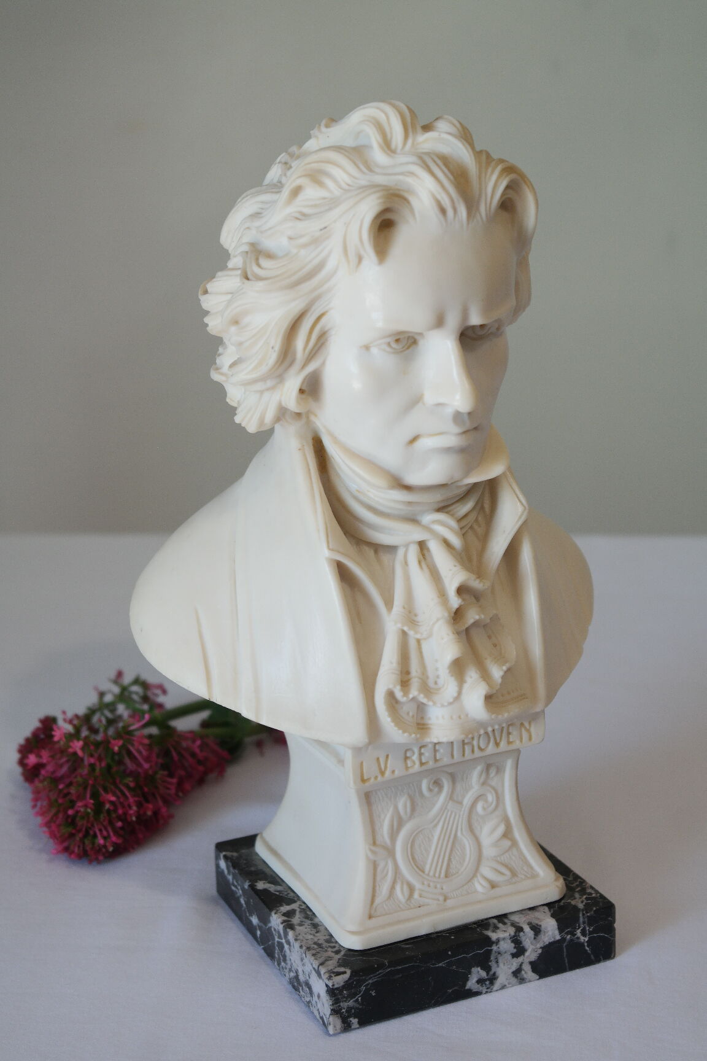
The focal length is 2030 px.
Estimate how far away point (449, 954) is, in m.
0.72
